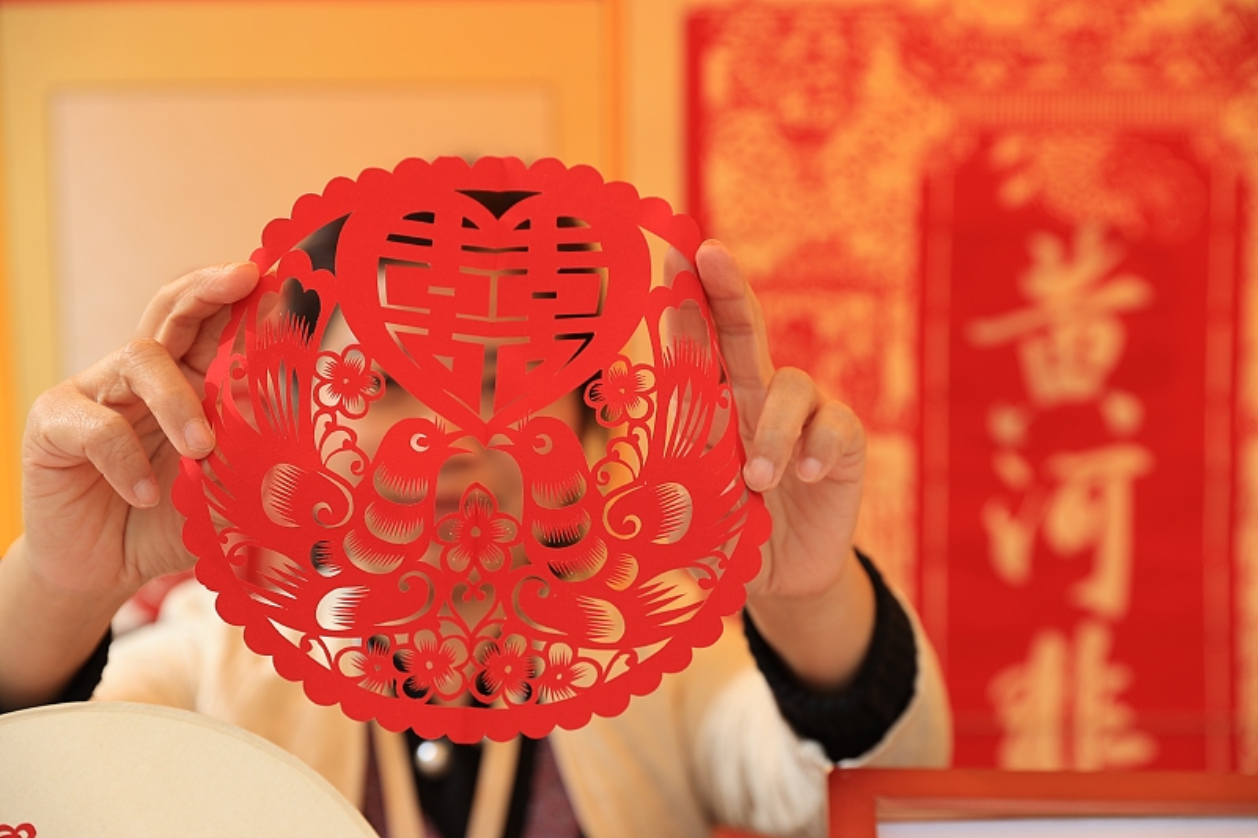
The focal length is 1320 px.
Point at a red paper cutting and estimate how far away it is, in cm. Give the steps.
Pixel: (472, 450)
Endpoints: (439, 162), (505, 738)
Size in pixels = sqrt((505 - 439)**2 + (738 - 162)**2) = 580 px
True size ~ 27.0 cm
Distance from the camera = focal length * true size / size in pixels = 1320 * 27.0 / 580 = 61.4 cm
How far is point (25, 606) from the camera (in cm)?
68.2
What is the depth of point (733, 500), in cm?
62.6
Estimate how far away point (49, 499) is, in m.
0.660
